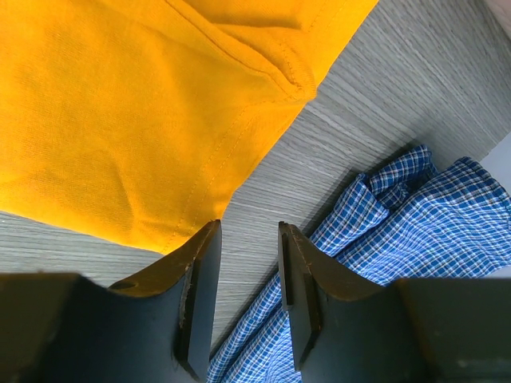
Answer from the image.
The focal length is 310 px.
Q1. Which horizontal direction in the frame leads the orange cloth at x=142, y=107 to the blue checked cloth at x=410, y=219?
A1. right

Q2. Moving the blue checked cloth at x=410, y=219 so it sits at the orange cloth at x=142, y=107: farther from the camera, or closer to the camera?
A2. closer

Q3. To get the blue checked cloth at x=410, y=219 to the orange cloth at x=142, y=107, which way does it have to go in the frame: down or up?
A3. up

